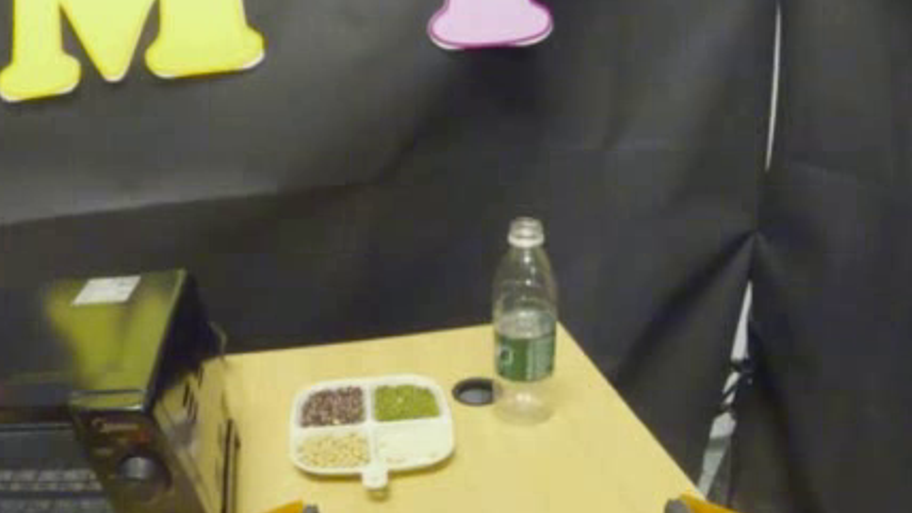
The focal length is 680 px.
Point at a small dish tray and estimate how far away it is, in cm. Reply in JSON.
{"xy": [344, 431], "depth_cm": 60.9}
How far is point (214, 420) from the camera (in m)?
0.523
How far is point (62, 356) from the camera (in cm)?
40.5
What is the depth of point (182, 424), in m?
0.421
